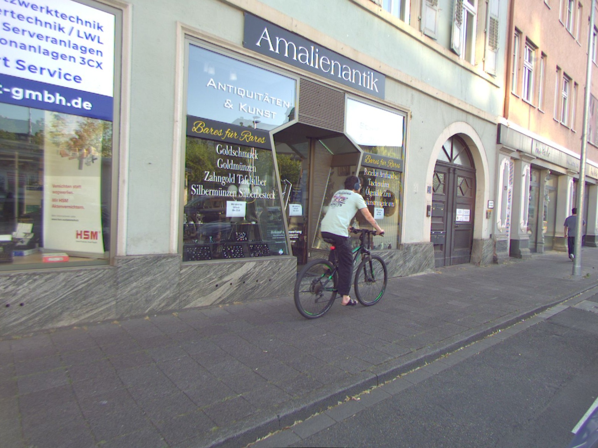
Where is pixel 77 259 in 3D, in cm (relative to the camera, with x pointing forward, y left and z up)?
(404, 234, -36)

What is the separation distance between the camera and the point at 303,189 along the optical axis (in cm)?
700

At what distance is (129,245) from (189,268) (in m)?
0.73

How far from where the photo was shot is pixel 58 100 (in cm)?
379

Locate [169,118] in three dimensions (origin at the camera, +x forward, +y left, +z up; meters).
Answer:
(4.49, 1.54, 1.21)

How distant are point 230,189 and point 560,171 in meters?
14.5

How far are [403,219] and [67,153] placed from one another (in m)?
5.83

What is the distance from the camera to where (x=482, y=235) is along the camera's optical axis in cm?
996

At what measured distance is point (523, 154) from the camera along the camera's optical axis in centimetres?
1123

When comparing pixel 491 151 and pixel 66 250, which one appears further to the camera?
pixel 491 151

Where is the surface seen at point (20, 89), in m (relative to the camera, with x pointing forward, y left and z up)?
(3.61, 2.62, 1.22)

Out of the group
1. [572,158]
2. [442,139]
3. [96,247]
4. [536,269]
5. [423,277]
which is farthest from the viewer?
[572,158]

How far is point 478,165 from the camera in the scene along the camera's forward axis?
992 cm

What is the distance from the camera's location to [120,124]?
4.16m

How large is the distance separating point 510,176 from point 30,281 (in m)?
11.0

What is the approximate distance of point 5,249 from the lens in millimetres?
4228

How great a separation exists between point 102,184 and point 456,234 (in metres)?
8.25

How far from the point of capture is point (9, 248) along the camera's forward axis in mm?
3780

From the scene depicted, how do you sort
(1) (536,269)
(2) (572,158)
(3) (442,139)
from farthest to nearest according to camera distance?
(2) (572,158) → (1) (536,269) → (3) (442,139)

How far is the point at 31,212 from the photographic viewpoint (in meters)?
4.66

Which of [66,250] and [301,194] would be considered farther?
[301,194]

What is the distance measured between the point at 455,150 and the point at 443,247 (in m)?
2.41

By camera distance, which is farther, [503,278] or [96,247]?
[503,278]
